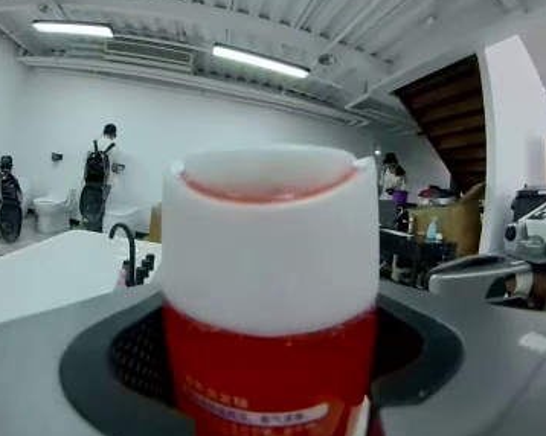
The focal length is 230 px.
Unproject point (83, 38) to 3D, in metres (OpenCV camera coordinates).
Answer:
(-2.701, -2.400, 2.015)

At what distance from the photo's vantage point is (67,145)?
2.64 metres

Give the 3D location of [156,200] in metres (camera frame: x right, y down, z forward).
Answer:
(-1.736, -0.220, 3.199)

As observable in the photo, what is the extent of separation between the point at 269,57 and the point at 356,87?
152.5 centimetres

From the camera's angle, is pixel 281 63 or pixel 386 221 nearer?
pixel 281 63

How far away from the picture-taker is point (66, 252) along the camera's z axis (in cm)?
103.3

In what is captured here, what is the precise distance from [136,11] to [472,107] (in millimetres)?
4054

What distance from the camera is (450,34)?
4.671ft

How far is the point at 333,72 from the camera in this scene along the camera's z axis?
104.40 inches

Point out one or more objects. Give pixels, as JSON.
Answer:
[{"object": "bathtub", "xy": [0, 298]}, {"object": "bottle", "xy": [267, 395]}]

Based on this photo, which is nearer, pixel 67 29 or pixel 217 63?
pixel 67 29

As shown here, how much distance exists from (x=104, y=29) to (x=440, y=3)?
328.5cm

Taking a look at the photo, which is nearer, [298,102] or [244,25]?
[244,25]

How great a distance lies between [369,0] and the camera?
4.492 ft

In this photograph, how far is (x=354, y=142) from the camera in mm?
4104

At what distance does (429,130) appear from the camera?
2.98 metres

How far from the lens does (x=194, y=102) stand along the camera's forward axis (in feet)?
10.34

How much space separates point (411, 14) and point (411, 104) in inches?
64.67
